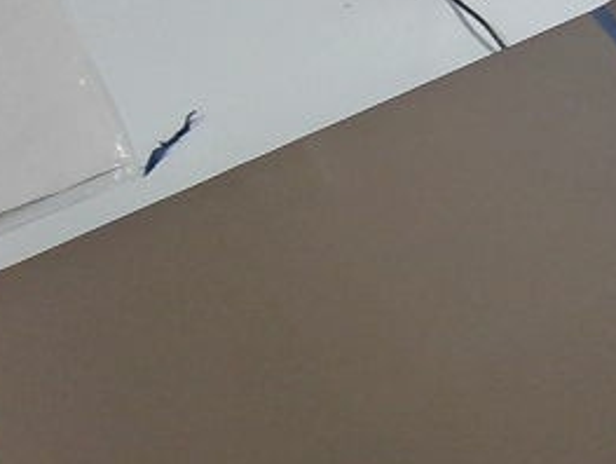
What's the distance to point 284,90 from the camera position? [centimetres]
75.9
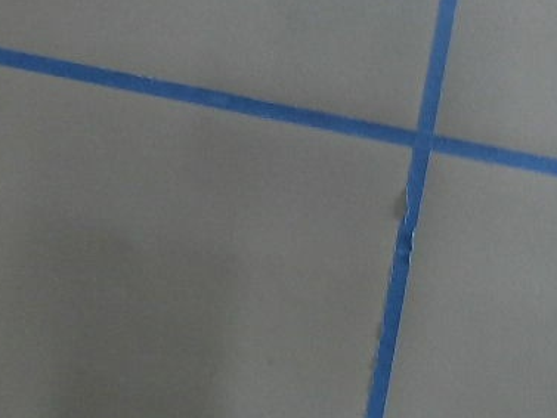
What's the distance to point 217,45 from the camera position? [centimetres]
39.6
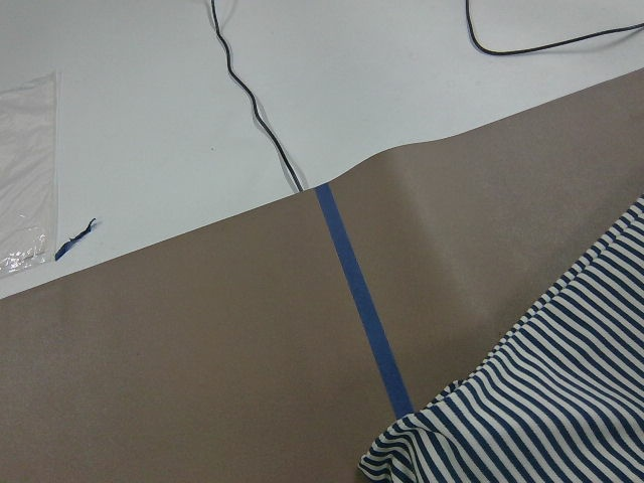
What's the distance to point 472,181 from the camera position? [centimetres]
30.1
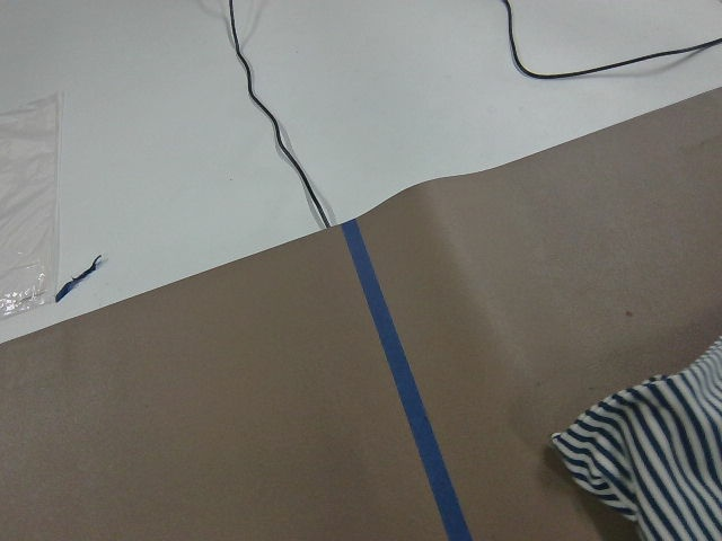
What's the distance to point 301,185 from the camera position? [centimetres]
49.1
